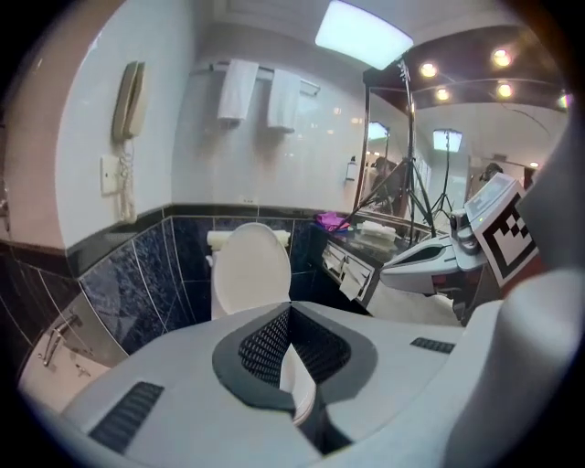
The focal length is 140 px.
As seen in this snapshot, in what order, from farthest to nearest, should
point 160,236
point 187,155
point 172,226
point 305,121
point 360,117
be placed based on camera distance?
1. point 360,117
2. point 305,121
3. point 172,226
4. point 187,155
5. point 160,236

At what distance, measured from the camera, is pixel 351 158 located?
2.667 ft

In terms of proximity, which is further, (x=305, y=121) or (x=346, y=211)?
(x=346, y=211)

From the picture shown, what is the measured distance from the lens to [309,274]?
3.385ft

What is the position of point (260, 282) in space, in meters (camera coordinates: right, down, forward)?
(-0.134, 0.235, 0.617)

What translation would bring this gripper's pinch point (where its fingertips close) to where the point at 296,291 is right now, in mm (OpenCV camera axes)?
(46, 410, 932)

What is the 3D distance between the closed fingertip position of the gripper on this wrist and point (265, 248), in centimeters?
51.8

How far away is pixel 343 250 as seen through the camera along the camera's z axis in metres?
0.635

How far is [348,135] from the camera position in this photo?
78.6 centimetres

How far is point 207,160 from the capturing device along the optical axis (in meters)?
0.573

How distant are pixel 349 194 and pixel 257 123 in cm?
74.4

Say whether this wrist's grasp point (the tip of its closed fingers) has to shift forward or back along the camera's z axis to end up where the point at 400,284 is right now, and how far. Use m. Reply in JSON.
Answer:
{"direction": "forward", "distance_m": 0.024}

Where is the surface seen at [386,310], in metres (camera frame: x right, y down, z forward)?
(0.358, 0.289, 0.412)

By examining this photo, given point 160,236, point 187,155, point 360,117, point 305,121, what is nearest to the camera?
point 160,236

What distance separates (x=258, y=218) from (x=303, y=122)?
61.8 centimetres

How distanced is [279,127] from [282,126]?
0.018 m

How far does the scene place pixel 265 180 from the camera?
0.708 metres

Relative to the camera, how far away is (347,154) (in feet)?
2.713

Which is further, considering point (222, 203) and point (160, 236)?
point (222, 203)

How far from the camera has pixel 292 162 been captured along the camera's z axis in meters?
0.724

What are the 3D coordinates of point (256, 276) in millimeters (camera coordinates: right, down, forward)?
(-153, 201, 608)

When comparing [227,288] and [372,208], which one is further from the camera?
[372,208]

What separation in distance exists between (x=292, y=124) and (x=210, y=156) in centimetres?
42.5

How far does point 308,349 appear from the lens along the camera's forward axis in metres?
0.081

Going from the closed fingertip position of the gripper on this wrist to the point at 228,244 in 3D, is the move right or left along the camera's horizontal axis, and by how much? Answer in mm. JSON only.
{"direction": "left", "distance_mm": 263}

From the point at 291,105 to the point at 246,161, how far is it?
35.9cm

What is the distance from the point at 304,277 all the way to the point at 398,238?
2.366 feet
